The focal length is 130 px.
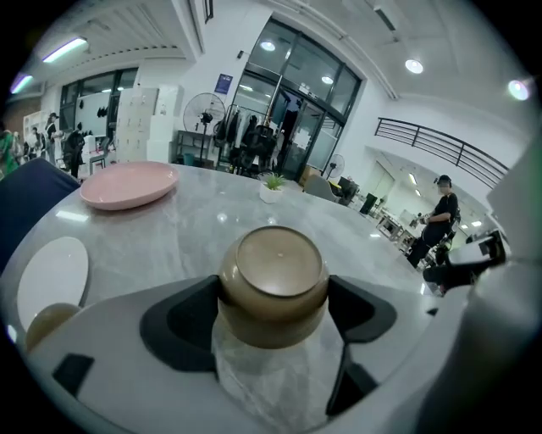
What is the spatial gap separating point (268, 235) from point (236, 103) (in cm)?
366.4

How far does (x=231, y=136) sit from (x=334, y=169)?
327.0 centimetres

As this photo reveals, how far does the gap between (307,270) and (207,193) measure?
31.2 centimetres

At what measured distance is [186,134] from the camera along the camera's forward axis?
212.5 centimetres

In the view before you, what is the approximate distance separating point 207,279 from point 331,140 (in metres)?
4.93

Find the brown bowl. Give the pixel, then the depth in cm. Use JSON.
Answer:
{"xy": [273, 284], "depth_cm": 9.1}

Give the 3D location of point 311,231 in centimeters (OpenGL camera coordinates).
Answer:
(9.9, -4.2, -32.7)

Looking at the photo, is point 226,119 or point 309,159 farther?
point 309,159

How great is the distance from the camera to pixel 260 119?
2531 millimetres

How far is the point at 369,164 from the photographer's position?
14.036 feet

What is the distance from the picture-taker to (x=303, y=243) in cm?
10.6

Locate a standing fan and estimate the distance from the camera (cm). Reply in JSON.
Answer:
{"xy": [202, 115], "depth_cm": 154.4}

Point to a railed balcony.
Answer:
(457, 148)

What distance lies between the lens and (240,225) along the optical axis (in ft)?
0.84

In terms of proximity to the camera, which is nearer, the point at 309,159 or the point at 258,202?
the point at 258,202

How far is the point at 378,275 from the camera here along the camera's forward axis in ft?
0.86

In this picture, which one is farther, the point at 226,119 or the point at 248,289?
the point at 226,119

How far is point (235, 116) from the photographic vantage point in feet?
7.57

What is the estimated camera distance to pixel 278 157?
3.57 metres

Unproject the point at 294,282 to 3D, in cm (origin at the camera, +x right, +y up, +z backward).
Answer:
(1.6, -5.3, -9.4)
